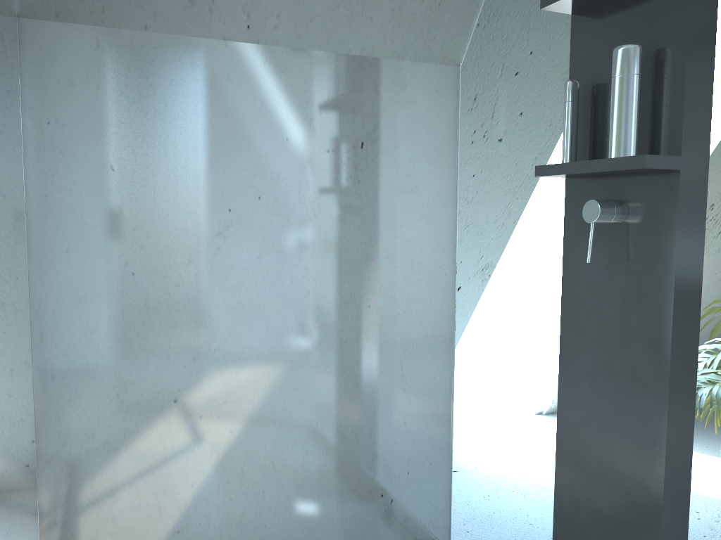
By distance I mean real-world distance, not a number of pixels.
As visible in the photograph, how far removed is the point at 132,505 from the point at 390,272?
801 mm

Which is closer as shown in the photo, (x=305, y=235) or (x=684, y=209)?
(x=684, y=209)

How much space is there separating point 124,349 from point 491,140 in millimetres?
958

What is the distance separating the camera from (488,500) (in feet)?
5.05

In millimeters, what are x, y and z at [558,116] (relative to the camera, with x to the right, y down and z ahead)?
(400, -312, 1266)

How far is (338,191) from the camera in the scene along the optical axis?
1.51 meters

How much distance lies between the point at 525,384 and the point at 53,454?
1.02m

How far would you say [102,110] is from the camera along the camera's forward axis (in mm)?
1290

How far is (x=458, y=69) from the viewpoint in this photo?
1602mm

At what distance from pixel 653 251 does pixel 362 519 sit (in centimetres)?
102

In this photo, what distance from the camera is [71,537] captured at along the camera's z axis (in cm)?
134

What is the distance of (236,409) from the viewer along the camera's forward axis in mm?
1454

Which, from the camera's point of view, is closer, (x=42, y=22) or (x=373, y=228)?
(x=42, y=22)

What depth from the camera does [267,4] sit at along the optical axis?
4.42 ft

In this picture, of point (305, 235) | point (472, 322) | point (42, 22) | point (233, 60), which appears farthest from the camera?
point (472, 322)

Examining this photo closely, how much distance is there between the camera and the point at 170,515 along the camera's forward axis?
4.65 feet

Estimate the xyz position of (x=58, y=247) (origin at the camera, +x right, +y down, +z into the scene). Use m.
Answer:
(-0.62, -0.05, 1.28)

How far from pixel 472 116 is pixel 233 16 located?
0.61 metres

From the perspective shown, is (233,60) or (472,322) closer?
(233,60)

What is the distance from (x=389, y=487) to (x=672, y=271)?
0.97 meters

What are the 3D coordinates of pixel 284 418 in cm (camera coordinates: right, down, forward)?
(-18, 36, 150)

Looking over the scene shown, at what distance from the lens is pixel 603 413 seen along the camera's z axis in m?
1.09

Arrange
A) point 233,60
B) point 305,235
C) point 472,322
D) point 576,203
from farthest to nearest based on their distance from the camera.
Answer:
point 472,322
point 305,235
point 233,60
point 576,203
